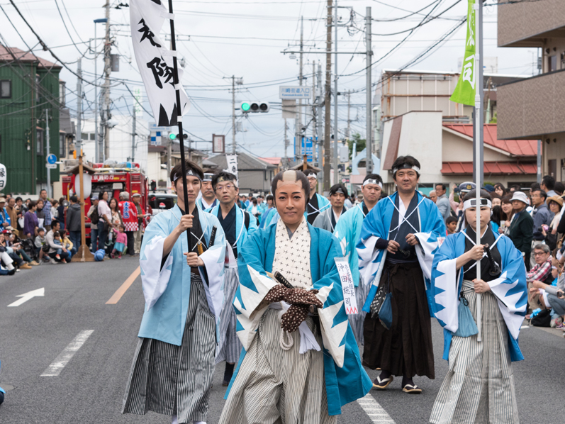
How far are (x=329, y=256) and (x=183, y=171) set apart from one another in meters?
1.76

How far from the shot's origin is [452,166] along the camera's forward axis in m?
43.8

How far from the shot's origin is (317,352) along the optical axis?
193 inches

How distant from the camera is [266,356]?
16.0 ft

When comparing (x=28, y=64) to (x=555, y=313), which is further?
(x=28, y=64)

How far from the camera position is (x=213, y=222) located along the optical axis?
22.4 ft

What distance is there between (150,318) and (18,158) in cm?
5026

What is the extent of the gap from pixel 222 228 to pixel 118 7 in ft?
125

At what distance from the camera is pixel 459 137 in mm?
43901

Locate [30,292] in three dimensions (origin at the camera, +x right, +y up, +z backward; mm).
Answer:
(-4568, -1469, -16351)

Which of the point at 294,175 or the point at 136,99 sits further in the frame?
the point at 136,99

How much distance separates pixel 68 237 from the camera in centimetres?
2532

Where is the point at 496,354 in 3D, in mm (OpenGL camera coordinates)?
(1554, -1032, -6308)

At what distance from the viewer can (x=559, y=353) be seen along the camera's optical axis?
32.9 ft

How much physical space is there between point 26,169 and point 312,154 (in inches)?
719

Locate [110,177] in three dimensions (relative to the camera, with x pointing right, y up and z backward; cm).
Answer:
(-655, 130, -3423)

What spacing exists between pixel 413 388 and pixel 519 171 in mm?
35253

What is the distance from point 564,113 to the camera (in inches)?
1120

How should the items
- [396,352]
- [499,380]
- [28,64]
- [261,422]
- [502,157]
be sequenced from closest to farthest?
[261,422], [499,380], [396,352], [502,157], [28,64]

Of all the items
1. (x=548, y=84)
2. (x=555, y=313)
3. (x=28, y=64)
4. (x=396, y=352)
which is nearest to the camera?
(x=396, y=352)

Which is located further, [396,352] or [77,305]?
[77,305]

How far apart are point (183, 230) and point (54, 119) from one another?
54.2m

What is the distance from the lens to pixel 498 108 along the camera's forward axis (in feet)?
112
